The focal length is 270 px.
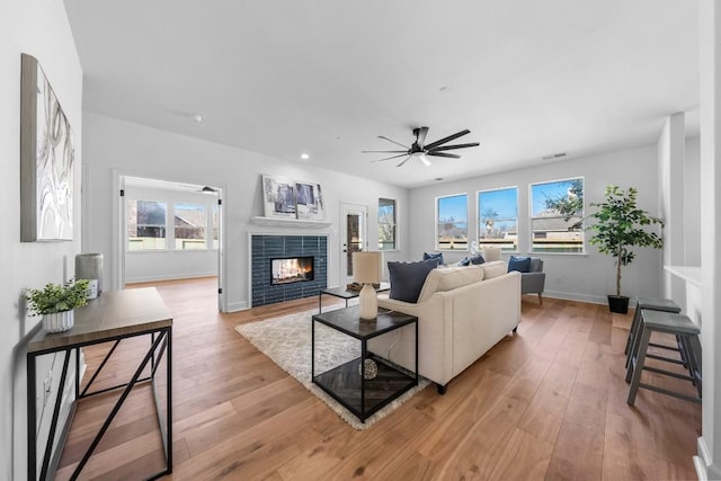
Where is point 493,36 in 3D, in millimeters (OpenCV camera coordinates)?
(1009, -1542, 2045)

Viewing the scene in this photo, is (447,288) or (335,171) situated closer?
(447,288)

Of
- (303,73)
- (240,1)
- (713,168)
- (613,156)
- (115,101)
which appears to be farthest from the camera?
(613,156)

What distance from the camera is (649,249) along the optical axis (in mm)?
4438

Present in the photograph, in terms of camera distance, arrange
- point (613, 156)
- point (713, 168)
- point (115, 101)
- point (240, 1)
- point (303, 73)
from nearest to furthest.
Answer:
point (713, 168) < point (240, 1) < point (303, 73) < point (115, 101) < point (613, 156)

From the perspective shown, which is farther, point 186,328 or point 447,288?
point 186,328

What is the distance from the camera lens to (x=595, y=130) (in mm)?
3781

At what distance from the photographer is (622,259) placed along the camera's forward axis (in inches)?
170

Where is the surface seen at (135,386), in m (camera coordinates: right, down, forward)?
(-1.83, 1.19, 2.21)

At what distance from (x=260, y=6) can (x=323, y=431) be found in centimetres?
278

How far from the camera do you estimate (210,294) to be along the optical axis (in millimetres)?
5629

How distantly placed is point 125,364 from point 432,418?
282 centimetres

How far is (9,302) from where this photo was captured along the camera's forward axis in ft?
3.20

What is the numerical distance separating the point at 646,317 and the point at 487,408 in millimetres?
1409

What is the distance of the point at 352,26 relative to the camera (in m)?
1.95

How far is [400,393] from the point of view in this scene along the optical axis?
79.8 inches

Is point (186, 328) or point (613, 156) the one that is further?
point (613, 156)

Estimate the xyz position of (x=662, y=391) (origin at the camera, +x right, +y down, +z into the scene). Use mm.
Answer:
(2039, 1018, 1823)

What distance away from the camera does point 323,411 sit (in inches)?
73.8

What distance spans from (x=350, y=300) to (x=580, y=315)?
3524 mm

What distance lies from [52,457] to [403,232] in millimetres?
7168

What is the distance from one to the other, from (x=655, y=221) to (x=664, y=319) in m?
2.86

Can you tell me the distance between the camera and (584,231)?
504cm
